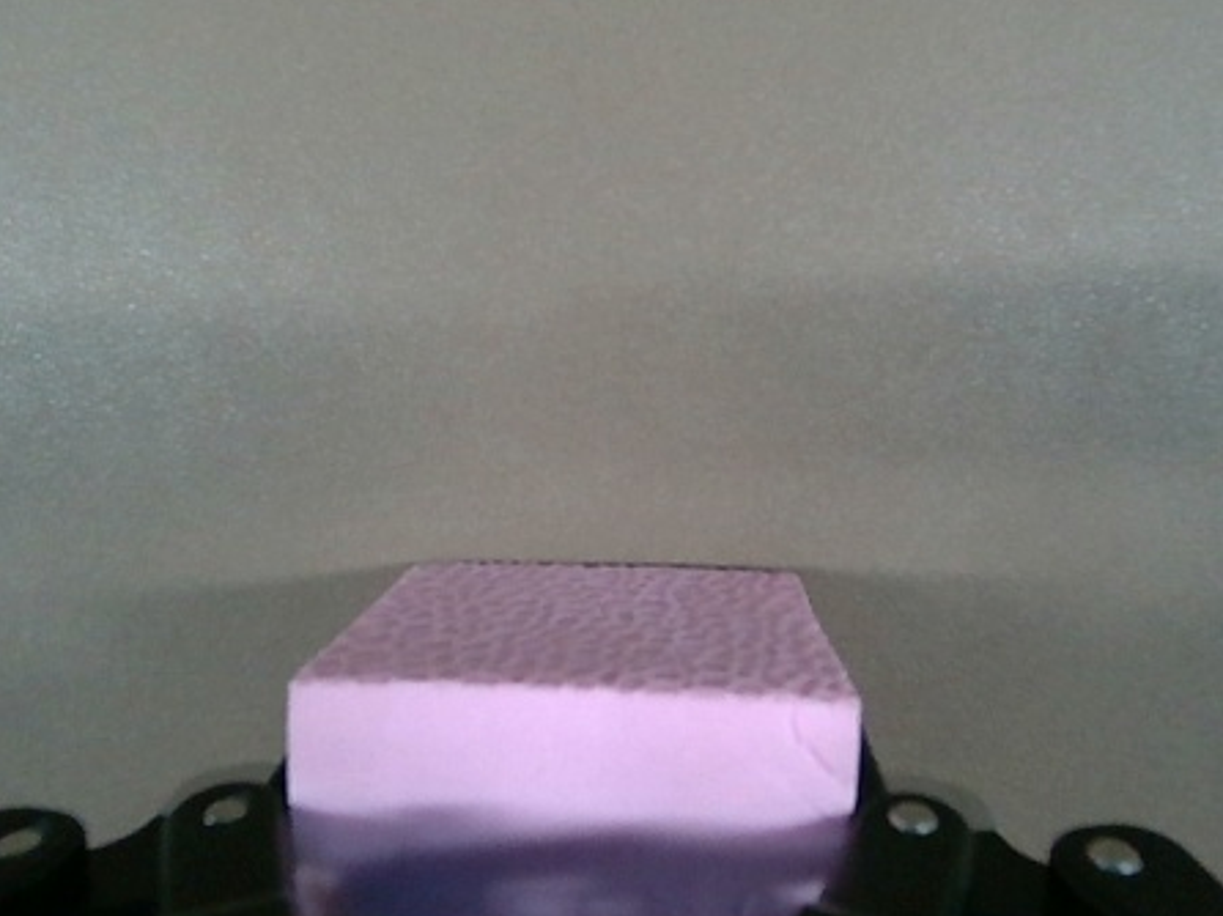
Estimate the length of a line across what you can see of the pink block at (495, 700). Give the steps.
True span ≈ 6.0 cm
Edge pixels: (289, 700), (859, 700)
Span in pixels = 859 − 289 = 570 px
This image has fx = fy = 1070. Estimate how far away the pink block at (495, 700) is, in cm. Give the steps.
Depth = focal length × true span ÷ span in pixels = 1070 × 6.0 ÷ 570 = 11.3 cm
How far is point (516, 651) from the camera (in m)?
0.121
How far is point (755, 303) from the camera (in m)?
0.168
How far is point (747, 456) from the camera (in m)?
0.169
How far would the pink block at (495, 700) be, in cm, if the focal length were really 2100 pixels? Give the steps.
Depth = focal length × true span ÷ span in pixels = 2100 × 6.0 ÷ 570 = 22.1 cm
